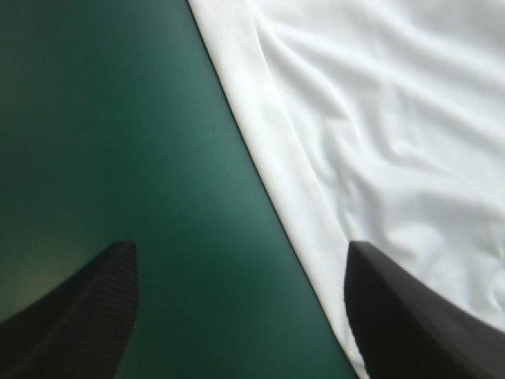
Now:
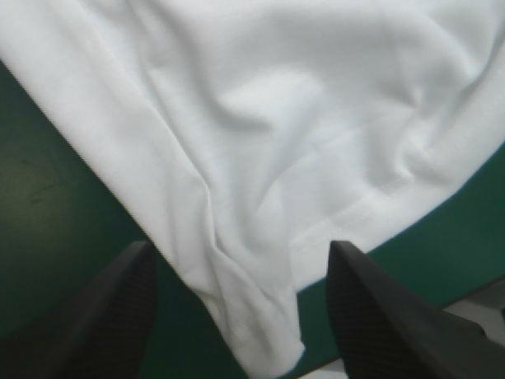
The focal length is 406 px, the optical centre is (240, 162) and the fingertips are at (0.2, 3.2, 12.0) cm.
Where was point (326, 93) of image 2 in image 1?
[445, 243]
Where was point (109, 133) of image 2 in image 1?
[317, 245]
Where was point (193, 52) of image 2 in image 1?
[374, 207]
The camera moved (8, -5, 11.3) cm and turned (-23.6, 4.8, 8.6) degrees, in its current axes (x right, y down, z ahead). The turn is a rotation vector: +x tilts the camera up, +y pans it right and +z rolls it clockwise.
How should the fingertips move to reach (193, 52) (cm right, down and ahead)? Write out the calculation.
In image 1: (374, 207)
Lens distortion: small
With the camera's turn undone = (374, 207) rotated by (23.6, -4.8, -8.6) degrees = (335, 18)
Disparity in x = 335 - 193 = 142 px
Pixels from centre = 335 - 240 = 95 px
Depth = (focal length * move right - pixels from centre * move ahead) / disparity = (406 * 8 - 95 * 11.3) / 142 = (3248 - 1073.5) / 142 = 2174.5 / 142 = 15.3 cm
Right of the camera = (x - centre x) * depth / focal length = (193 - 240) * 15.3 / 406 = -1.8 cm
Down from the camera = (y - centre y) * depth / focal length = (52 - 162) * 15.3 / 406 = -4.1 cm
Offset = (right, down, depth) - fingertips = (-1.8, -4.1, 15.3) - (0.2, 3.2, 12.0) = (-2.0, -7.3, 3.3) cm
Between the fingers? no
